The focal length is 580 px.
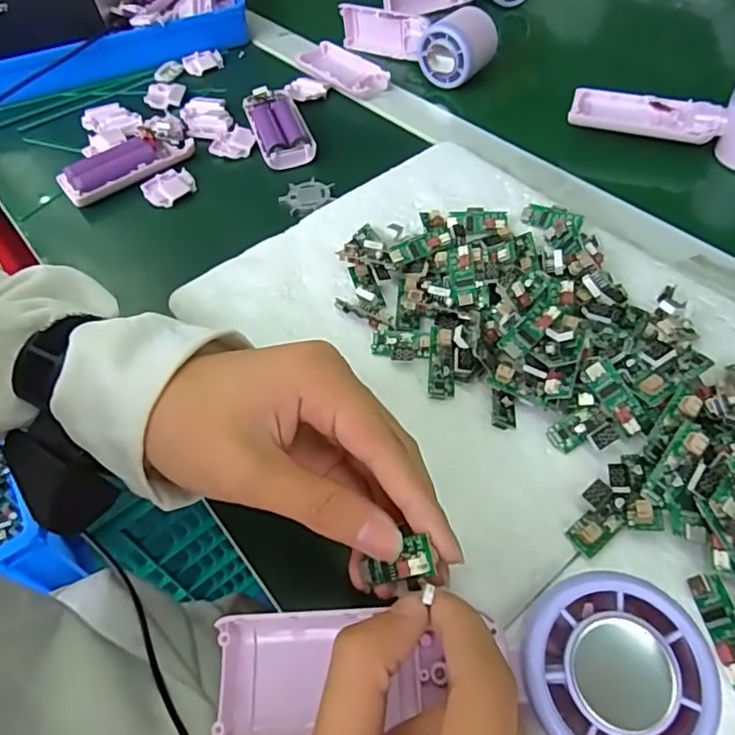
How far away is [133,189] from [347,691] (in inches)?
15.82

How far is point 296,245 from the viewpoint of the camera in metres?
0.386

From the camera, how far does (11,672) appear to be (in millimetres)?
288

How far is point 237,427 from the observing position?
22.4 centimetres

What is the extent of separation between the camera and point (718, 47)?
715 mm

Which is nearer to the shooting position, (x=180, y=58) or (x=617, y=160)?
(x=617, y=160)

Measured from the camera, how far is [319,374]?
0.752 feet

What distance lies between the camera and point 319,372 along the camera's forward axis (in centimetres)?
23.0

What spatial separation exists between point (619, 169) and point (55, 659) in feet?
1.646

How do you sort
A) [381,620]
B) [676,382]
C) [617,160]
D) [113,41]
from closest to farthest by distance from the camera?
1. [381,620]
2. [676,382]
3. [617,160]
4. [113,41]

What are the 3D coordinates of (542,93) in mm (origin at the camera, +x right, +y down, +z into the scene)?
(290, -454, 919)

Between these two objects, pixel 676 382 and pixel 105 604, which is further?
pixel 105 604

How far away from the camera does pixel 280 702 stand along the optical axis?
22.5 cm

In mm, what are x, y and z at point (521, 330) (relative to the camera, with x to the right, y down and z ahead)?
(80, -20, 297)

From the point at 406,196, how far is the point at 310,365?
0.223 metres

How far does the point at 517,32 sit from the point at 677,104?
0.287m

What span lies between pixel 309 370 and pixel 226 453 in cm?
4.4

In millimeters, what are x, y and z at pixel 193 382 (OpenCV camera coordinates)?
(-69, 5, 233)

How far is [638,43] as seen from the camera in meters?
0.768

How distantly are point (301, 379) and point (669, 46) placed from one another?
811 millimetres

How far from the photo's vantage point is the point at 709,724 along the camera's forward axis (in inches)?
6.86

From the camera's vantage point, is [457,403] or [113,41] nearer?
[457,403]

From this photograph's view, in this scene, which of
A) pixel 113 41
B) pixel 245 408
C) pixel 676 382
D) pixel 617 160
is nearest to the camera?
pixel 245 408
